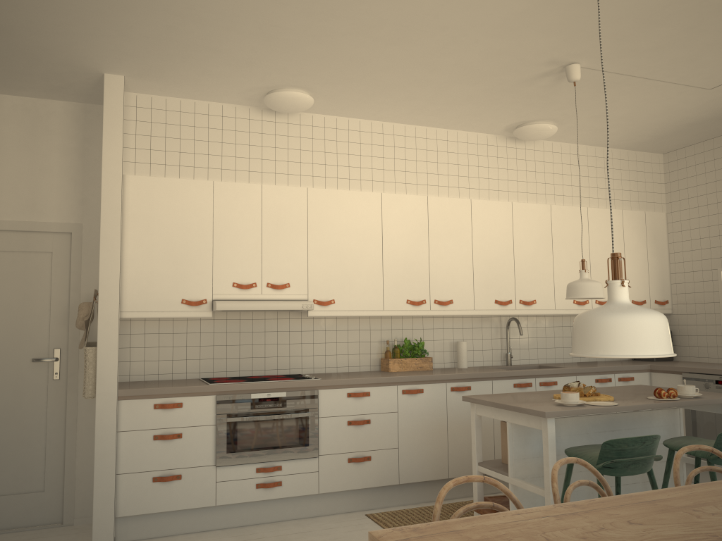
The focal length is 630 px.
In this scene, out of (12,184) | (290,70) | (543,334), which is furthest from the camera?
(543,334)

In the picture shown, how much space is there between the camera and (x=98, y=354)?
12.3 ft

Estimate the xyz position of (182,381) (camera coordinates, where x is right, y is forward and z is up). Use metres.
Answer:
(-1.23, 4.32, -0.80)

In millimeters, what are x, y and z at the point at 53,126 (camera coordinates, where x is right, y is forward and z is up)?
(-2141, 4350, 971)

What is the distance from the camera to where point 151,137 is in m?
4.27

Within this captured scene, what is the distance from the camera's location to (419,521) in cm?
411

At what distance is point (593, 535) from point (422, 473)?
3046 millimetres

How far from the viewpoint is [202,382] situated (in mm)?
4191

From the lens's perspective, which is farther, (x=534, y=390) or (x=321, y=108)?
(x=534, y=390)

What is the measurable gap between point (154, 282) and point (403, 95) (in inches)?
84.1

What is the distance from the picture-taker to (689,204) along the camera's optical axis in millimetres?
5711

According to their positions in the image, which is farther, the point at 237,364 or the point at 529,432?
the point at 237,364

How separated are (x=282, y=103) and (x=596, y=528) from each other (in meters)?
3.38

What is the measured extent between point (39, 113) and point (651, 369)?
5193mm

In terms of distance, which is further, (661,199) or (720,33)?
(661,199)

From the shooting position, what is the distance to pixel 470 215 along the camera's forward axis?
16.9 ft

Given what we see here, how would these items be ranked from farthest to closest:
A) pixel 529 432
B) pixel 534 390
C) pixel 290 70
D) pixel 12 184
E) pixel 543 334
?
pixel 543 334 > pixel 534 390 > pixel 12 184 > pixel 290 70 > pixel 529 432

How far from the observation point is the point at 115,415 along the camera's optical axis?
12.4 ft

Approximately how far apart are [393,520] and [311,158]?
2.62 metres

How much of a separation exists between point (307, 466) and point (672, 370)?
122 inches

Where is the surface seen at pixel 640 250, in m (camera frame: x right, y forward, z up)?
(2.58, 5.78, 0.14)

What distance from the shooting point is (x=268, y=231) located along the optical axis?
4504 millimetres

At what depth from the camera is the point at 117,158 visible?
3.91m
